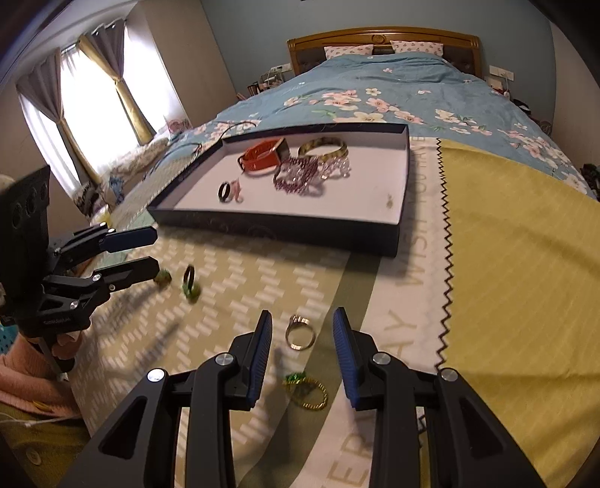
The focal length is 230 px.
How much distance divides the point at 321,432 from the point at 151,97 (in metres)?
2.970

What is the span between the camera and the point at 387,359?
7.6 cm

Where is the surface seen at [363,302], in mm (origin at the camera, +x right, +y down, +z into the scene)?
(39, 26, 138)

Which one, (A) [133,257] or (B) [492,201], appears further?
(A) [133,257]

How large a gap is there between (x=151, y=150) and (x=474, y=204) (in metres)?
2.461

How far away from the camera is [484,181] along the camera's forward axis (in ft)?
0.568

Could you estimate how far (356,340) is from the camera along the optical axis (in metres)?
0.091

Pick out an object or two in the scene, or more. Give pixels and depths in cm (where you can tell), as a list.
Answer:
- navy shallow tray (284, 225): 16.8 cm
- silver metal ring (300, 333)

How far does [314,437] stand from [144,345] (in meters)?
0.155

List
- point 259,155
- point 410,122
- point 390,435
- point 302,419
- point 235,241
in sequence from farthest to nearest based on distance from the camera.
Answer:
point 410,122 > point 259,155 > point 235,241 > point 302,419 > point 390,435

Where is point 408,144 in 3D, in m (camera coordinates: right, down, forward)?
(0.111, -0.119, 0.199)

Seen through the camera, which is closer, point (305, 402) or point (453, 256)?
point (305, 402)

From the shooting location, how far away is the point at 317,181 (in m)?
0.231

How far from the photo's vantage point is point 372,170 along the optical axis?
222 mm

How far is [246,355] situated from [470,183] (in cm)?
24.2

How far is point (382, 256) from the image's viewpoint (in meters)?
0.155

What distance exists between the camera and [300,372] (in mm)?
120

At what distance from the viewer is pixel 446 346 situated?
10.4cm
